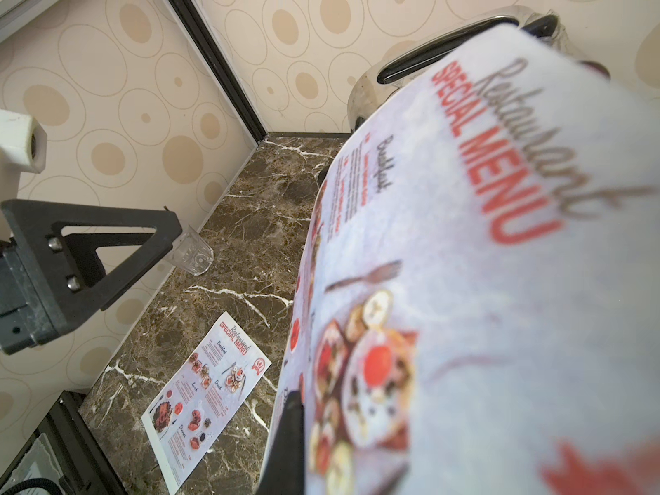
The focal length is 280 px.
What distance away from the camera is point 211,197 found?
72.6 centimetres

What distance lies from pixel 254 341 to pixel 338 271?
40.7 centimetres

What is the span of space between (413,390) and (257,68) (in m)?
0.734

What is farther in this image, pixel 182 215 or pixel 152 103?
pixel 182 215

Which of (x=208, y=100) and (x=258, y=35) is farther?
(x=208, y=100)

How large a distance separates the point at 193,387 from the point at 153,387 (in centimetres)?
9.1

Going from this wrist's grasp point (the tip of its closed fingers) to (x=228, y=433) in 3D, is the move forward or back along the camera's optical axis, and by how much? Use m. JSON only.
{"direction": "forward", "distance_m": 0.288}

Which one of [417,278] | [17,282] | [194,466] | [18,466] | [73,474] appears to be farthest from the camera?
[18,466]

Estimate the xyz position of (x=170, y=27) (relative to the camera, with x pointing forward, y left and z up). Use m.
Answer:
(0.556, 0.340, 0.437)

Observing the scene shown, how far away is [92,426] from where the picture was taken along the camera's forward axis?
461 millimetres

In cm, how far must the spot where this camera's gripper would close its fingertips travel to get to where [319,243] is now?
5.2

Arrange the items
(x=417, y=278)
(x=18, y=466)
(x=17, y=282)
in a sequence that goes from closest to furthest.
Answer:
1. (x=417, y=278)
2. (x=17, y=282)
3. (x=18, y=466)

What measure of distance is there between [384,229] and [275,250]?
471mm

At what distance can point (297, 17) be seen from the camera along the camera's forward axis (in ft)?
1.657

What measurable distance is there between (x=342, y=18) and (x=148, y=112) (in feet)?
1.394

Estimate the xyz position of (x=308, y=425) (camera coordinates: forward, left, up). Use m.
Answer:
(0.072, 0.006, -0.043)

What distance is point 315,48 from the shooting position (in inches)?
21.31

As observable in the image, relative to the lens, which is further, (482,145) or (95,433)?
(95,433)

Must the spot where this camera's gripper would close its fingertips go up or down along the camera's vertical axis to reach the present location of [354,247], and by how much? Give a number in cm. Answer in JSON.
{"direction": "up", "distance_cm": 5.0}

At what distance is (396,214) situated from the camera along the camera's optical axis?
0.074 m

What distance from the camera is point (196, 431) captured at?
0.400 m

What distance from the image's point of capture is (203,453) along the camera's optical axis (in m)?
0.380

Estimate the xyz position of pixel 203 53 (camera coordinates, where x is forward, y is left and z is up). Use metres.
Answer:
(0.617, 0.296, 0.420)

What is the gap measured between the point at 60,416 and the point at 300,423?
0.711 metres

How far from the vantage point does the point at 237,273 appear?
532 mm

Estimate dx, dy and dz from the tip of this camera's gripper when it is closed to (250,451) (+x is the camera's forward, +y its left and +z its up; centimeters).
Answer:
(26.8, 9.9, -20.5)

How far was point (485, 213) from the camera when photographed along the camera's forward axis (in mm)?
58
